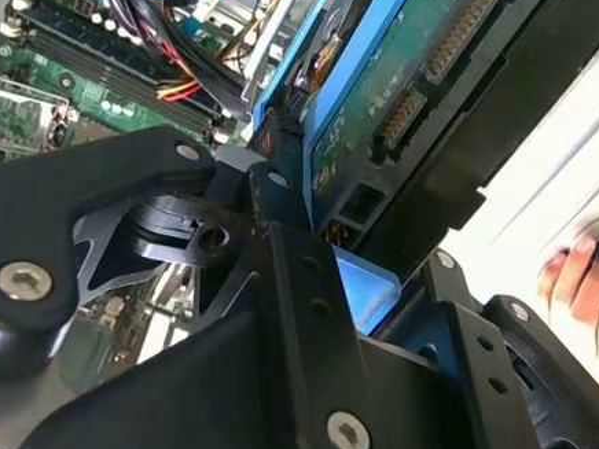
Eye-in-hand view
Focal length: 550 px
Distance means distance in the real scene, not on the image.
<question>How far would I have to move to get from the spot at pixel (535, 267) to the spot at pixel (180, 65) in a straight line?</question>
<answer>Approx. 0.346 m.</answer>
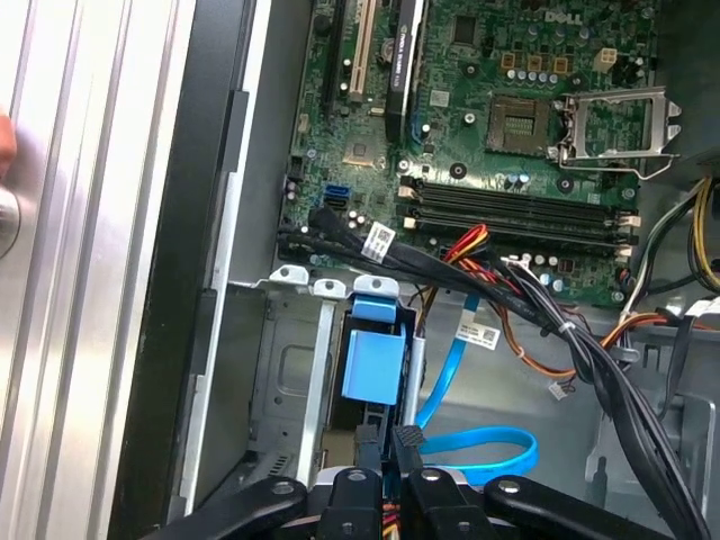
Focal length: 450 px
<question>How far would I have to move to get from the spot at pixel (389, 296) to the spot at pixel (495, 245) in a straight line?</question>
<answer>Approx. 0.162 m.</answer>
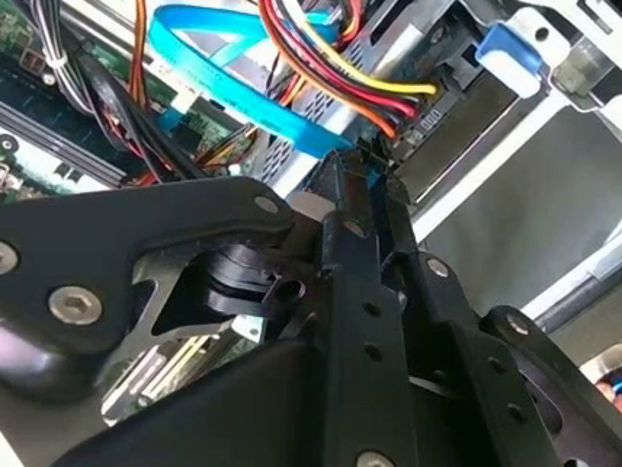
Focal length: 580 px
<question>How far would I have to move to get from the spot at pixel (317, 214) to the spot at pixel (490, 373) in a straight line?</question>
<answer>Approx. 0.050 m.</answer>
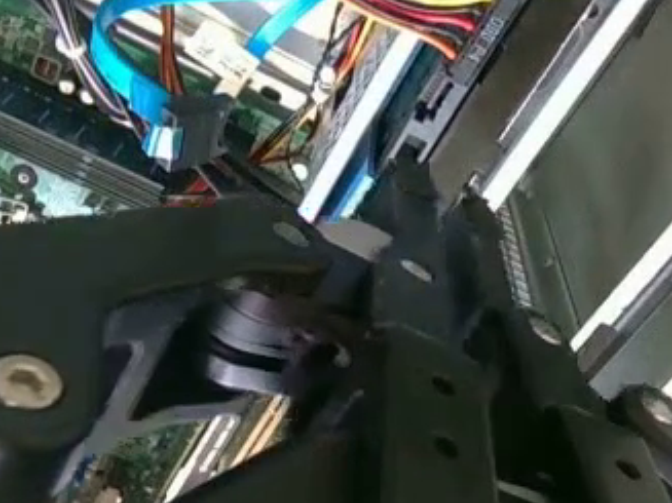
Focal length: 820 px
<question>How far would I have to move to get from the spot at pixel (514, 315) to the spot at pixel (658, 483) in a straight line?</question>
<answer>Approx. 0.041 m.</answer>
